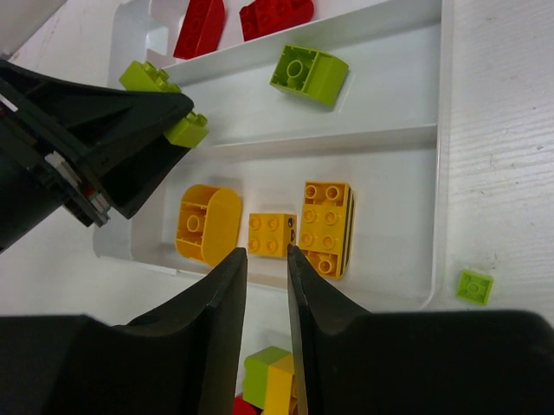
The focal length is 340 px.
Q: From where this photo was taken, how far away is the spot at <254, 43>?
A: 0.261 metres.
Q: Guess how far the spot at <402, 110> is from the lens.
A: 0.223 metres.
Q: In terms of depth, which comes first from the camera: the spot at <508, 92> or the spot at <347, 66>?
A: The spot at <508, 92>.
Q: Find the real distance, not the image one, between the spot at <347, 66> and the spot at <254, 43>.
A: 0.075 metres.
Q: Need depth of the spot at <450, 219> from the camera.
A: 0.205 metres.
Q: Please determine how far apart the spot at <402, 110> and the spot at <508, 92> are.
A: 0.058 metres.
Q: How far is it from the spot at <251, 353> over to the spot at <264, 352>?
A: 0.028 metres.
